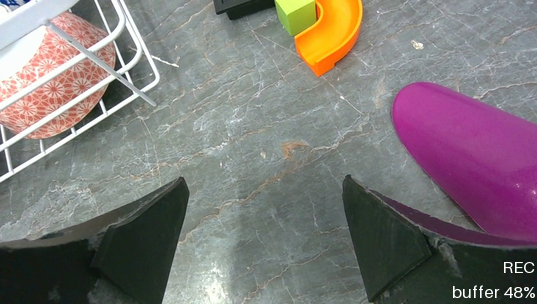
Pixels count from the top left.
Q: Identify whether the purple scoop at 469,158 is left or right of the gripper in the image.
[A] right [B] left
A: [A] right
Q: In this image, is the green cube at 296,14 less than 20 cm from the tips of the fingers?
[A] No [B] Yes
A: [B] Yes
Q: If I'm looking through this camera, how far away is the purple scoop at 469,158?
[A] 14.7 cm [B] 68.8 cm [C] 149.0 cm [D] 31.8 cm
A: [A] 14.7 cm
